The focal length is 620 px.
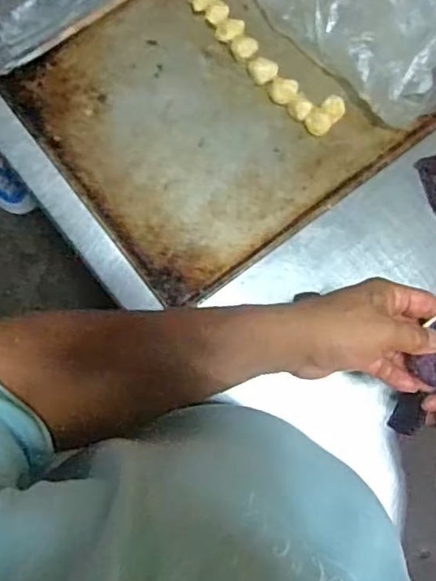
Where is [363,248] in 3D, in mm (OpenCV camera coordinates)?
(166, -46, 685)

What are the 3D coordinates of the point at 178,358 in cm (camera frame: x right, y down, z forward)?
(-2.5, 4.7, 42.0)

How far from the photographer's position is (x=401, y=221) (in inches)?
27.36

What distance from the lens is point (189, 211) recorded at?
0.69 metres

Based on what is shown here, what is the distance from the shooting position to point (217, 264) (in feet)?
2.23

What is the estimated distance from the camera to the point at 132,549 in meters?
0.22

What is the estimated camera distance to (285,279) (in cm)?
67.0

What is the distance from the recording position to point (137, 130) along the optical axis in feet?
2.33

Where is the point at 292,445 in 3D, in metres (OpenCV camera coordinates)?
(0.056, 0.115, 0.446)

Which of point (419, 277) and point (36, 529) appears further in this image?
point (419, 277)

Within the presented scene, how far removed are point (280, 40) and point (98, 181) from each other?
267mm

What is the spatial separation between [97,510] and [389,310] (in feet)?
0.94

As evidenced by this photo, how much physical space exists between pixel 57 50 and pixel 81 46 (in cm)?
2.6

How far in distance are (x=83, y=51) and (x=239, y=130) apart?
19.0cm

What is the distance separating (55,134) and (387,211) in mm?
376

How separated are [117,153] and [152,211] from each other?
2.98 inches

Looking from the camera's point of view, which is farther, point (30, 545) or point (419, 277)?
point (419, 277)

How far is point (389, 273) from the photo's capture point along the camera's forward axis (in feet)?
2.24

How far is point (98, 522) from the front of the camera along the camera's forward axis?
22.7 centimetres

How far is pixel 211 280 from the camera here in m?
0.67
